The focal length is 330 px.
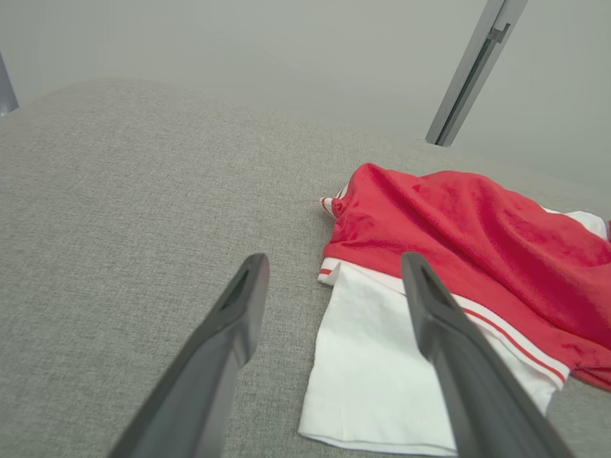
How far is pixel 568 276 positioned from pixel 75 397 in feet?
0.902

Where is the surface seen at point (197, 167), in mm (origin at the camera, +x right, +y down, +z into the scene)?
(-86, -49, 283)

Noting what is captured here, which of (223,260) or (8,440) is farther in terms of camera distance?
(223,260)

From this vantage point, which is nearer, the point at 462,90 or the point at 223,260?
the point at 223,260

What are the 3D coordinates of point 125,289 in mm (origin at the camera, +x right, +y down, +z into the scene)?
(-97, 33, 191)

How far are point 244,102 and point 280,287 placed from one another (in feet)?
0.959

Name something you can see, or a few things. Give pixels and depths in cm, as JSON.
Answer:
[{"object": "sleeve", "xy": [370, 380], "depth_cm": 16.7}, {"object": "garment", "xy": [519, 264], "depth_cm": 21.2}]

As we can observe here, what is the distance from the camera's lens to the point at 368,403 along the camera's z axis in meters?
0.159

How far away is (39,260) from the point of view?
197mm

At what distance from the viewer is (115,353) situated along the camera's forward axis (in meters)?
0.166

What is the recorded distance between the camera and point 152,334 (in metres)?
0.175

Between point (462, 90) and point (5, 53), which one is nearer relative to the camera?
point (462, 90)

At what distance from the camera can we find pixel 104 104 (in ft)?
1.156

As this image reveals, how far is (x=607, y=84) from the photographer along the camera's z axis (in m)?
0.609

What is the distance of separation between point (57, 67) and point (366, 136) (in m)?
0.737

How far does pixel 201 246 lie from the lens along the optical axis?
21.9 centimetres

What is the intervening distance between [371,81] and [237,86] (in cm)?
28.2

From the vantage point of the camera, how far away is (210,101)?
401 mm
